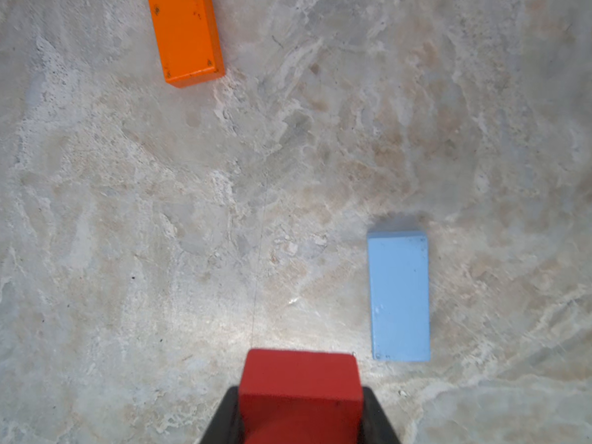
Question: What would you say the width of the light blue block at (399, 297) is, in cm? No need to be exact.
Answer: 3

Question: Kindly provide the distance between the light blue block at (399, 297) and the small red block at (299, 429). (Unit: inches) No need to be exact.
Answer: 4

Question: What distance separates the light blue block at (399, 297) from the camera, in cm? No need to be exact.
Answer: 17

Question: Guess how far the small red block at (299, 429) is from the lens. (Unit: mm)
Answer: 81

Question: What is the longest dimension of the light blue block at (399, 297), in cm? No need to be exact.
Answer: 6

